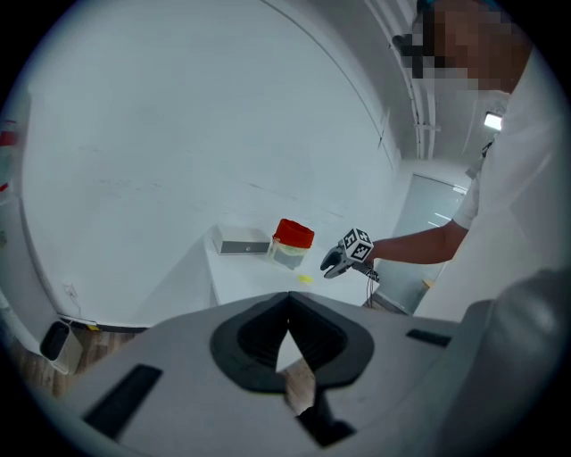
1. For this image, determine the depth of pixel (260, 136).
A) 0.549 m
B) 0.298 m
A
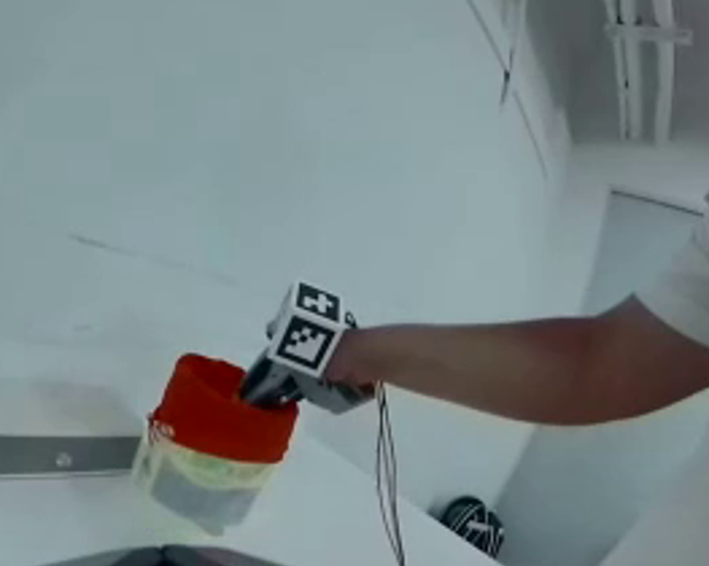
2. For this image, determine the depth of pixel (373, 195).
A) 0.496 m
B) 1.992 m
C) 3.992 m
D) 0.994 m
D
